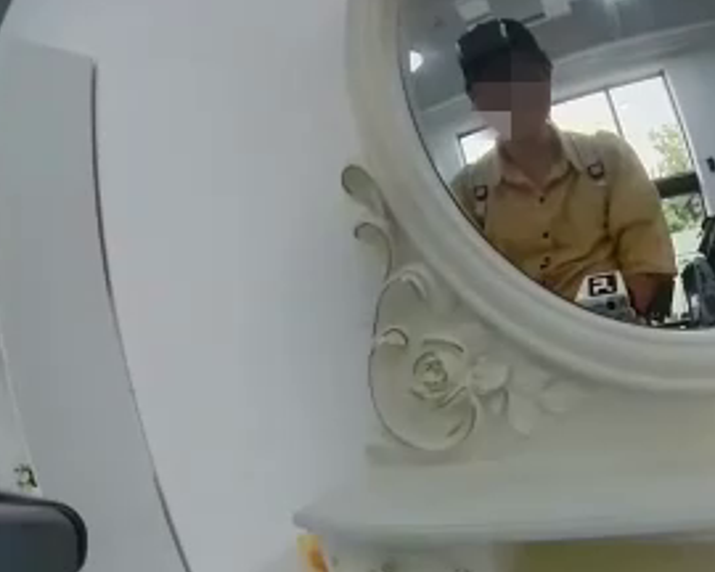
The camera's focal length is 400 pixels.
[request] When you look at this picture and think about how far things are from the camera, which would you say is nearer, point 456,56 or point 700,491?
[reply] point 700,491
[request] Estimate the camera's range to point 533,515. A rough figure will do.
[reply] around 8 inches
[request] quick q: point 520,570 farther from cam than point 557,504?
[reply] yep
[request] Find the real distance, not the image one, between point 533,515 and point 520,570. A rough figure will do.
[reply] around 4 inches
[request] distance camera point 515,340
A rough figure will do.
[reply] around 13 inches
